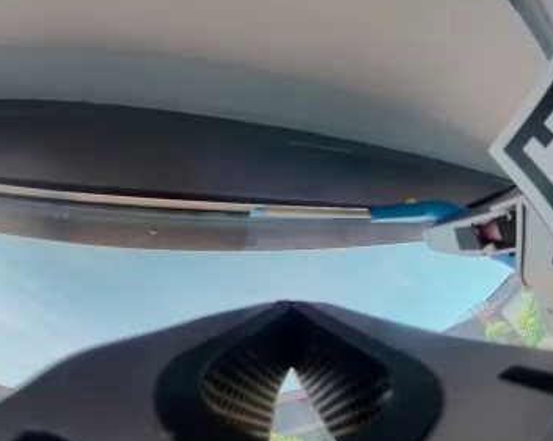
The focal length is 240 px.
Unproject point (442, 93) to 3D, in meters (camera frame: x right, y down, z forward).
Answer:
(0.234, -0.174, 0.255)

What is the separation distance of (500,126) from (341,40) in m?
0.402

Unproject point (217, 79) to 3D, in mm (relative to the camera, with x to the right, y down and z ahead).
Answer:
(-59, -134, 199)

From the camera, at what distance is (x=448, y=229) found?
160 mm

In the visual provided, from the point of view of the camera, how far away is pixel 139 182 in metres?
0.207

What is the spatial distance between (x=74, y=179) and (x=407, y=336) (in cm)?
27.1

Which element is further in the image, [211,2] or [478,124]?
[478,124]

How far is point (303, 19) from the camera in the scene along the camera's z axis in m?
0.173

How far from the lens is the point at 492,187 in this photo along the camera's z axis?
0.433 m

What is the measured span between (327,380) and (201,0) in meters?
0.272

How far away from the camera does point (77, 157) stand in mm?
180

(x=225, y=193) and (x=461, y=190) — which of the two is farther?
(x=461, y=190)

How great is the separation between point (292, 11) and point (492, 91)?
36.6 centimetres

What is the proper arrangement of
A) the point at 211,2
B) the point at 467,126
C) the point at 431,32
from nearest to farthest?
the point at 211,2 → the point at 431,32 → the point at 467,126

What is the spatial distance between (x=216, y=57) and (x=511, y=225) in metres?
0.266

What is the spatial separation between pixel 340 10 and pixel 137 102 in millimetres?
220

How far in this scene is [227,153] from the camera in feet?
0.755

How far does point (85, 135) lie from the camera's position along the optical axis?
0.584 ft

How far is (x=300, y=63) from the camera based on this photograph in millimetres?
203

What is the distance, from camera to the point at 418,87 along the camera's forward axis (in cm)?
24.4

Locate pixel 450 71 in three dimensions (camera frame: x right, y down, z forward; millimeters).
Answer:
(237, -198, 233)

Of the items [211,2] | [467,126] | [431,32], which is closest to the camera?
[211,2]

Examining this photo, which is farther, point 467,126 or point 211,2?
point 467,126
